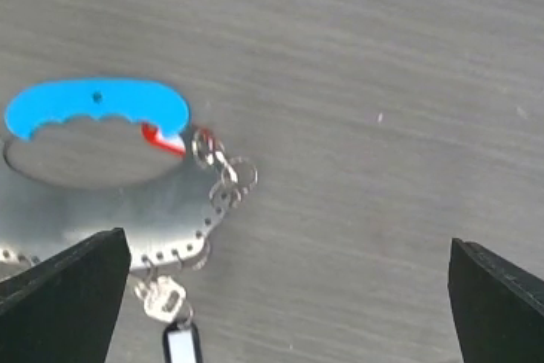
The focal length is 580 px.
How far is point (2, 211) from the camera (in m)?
0.360
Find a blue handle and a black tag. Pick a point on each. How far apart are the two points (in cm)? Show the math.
Blue handle: at (141, 101), depth: about 37.1 cm
Black tag: at (182, 336), depth: about 35.2 cm
Difference across the image: about 14.8 cm
Depth difference = 37.1 - 35.2 = 1.9 cm
Distance = sqrt(difference across the image^2 + depth difference^2) = sqrt(14.8^2 + 1.9^2) = 14.9 cm
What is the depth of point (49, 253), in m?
0.358
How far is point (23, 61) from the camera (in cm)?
37.7
